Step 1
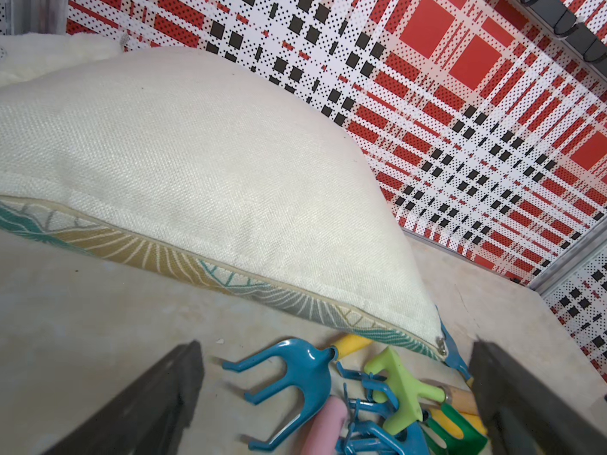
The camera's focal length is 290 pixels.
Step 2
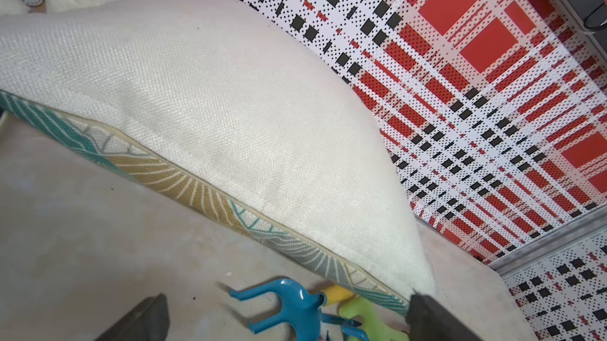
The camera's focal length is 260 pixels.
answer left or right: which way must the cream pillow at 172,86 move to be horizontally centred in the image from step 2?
right
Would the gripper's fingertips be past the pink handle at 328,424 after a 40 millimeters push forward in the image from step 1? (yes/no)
no
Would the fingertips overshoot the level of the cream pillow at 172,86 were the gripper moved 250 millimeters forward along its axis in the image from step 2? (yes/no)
yes
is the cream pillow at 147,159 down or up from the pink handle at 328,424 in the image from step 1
up
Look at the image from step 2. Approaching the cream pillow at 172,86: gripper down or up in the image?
up
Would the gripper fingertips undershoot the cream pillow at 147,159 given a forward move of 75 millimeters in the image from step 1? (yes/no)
yes
